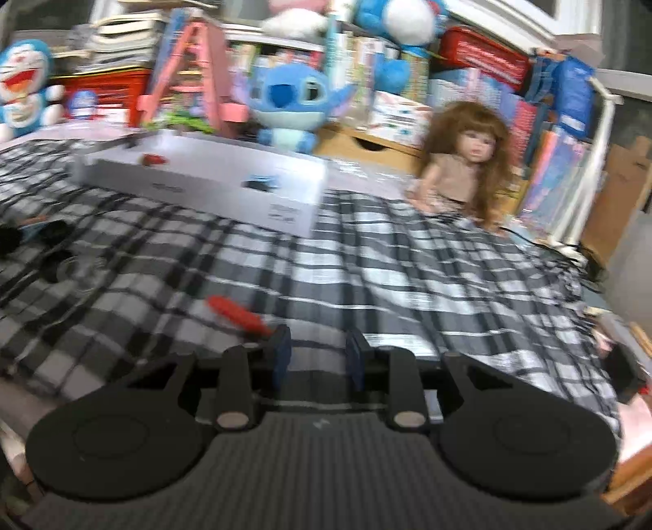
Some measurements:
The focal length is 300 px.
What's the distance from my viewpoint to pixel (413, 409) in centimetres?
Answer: 6.0 centimeters
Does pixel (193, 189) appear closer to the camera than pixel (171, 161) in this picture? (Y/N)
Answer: Y
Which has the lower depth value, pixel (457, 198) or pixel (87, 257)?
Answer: pixel (87, 257)
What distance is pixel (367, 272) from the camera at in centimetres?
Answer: 25.7 centimeters
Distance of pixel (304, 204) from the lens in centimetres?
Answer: 26.9 centimeters
